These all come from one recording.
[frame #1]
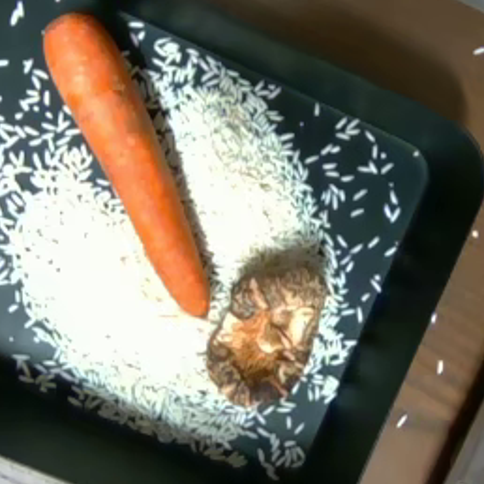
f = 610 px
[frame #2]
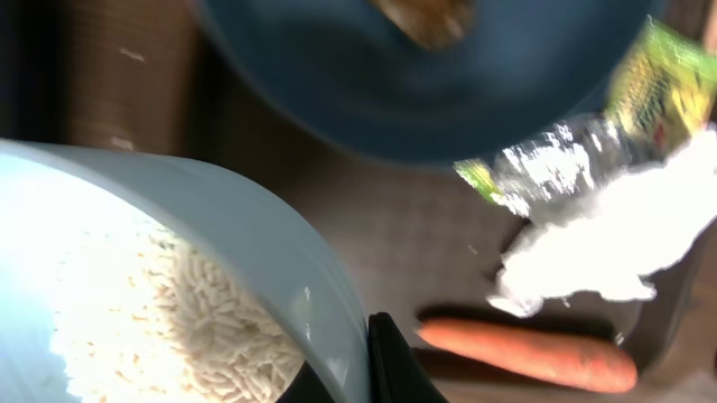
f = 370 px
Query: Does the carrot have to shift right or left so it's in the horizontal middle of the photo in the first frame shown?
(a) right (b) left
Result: (a) right
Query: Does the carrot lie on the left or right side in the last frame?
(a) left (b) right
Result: (b) right
